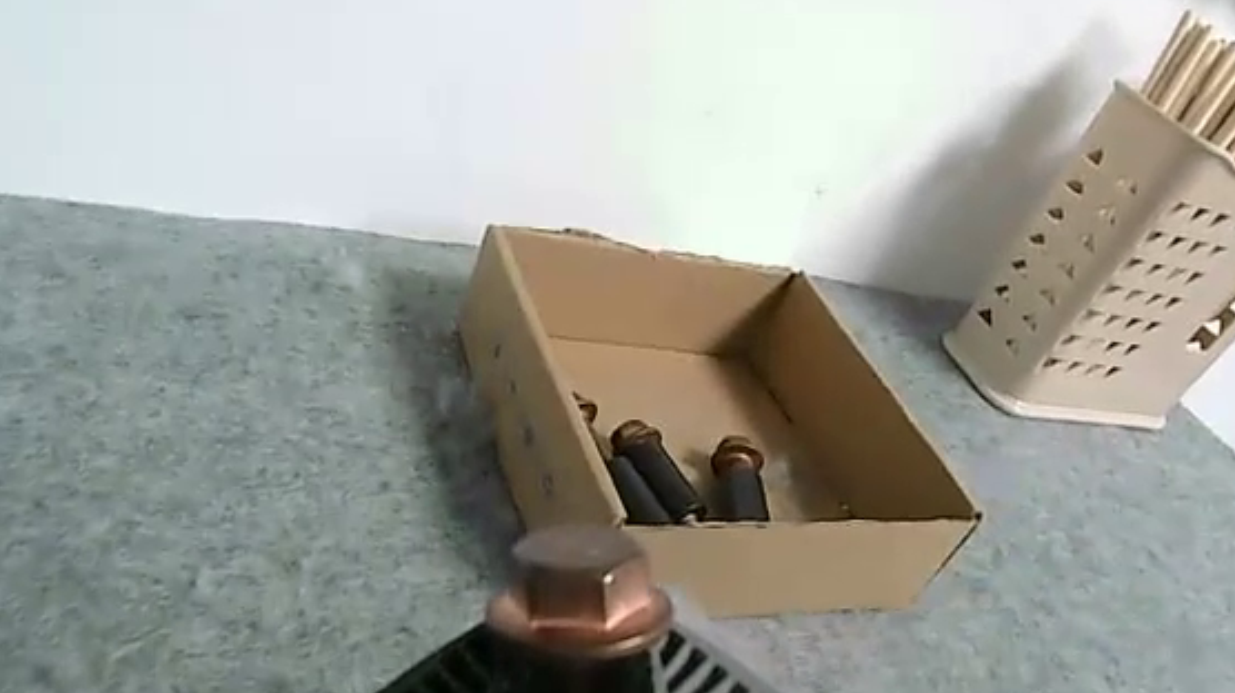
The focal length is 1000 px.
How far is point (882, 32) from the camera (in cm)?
46.4
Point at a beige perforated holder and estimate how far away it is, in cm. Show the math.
Location: (1156, 252)
Edges: (1045, 417), (1224, 154)
Size in the image = √((1224 - 1045)² + (417 - 154)²) = 318 px
True size ≈ 15.2 cm
Distance = focal length × true size / size in the image = 1000 × 15.2 / 318 = 47.8 cm
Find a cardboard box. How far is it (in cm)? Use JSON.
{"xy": [700, 347], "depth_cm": 46.0}
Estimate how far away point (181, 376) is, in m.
0.335
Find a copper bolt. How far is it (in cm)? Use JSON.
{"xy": [583, 607], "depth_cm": 11.2}
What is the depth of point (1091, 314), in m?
0.496
